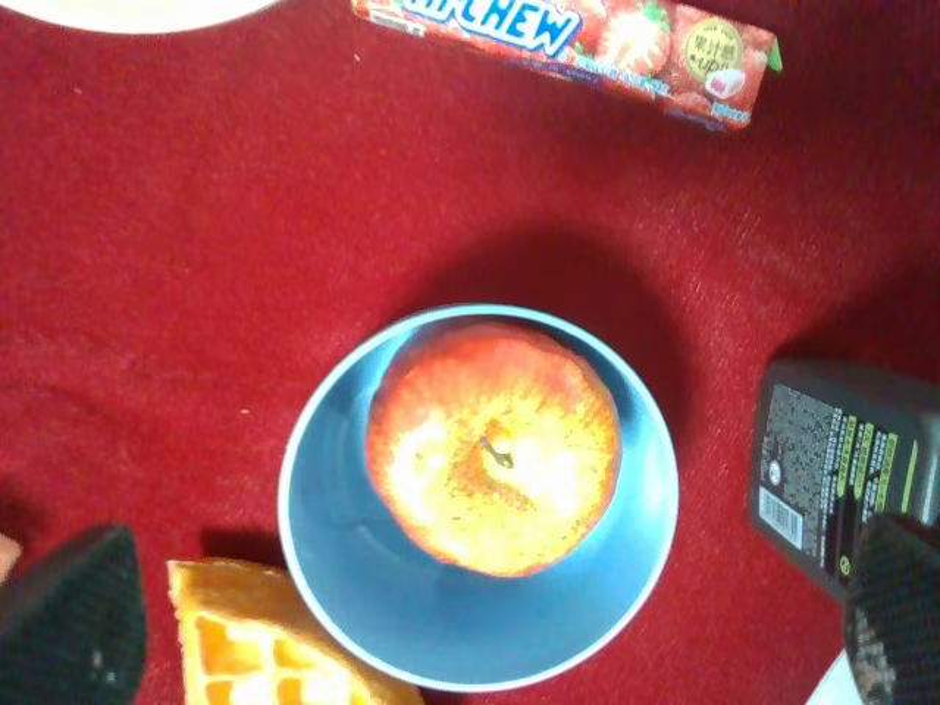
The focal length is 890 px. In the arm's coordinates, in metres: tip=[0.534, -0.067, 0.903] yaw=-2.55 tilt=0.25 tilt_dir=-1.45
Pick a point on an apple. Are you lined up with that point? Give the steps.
Apple: at (494, 429)
Going straight down, the gripper lands at: (441, 398)
Gap right in the picture ≈ 0.013 m
Gap up in the picture ≈ -0.009 m
Picture right, in the arm's axes = (cos(yaw), sin(yaw)) = (cos(-2.55), sin(-2.55)) = (-0.830, -0.558)
Picture up, in the arm's axes = (-sin(yaw), cos(yaw)) = (0.558, -0.830)
Move = gap right × picture right + gap up × picture up = 0.013 × (-0.830, -0.558) + (-0.009) × (0.558, -0.830) = (-0.016, 0.000) m
New position = tip + move = (0.534, -0.067) + (-0.016, 0.000) = (0.518, -0.067) m
Length of the move = √((-0.016)² + 0.000²) = 0.016 m
Lined up (within 0.02 m)? 0.016 < 0.02, so yes
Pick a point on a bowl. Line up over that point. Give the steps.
Bowl: at (445, 627)
Going straight down, the gripper lands at: (441, 398)
Gap right in the picture ≈ 0.002 m
Gap up in the picture ≈ -0.082 m
Picture right, in the arm's axes = (cos(yaw), sin(yaw)) = (cos(-2.55), sin(-2.55)) = (-0.830, -0.558)
Picture up, in the arm's axes = (-sin(yaw), cos(yaw)) = (0.558, -0.830)
Move = gap right × picture right + gap up × picture up = 0.002 × (-0.830, -0.558) + (-0.082) × (0.558, -0.830) = (-0.047, 0.067) m
New position = tip + move = (0.534, -0.067) + (-0.047, 0.067) = (0.487, 0.000) m
Length of the move = √((-0.047)² + 0.067²) = 0.082 m
Lined up to begin with (within 0.02 m)? 0.082 ≥ 0.02, so no
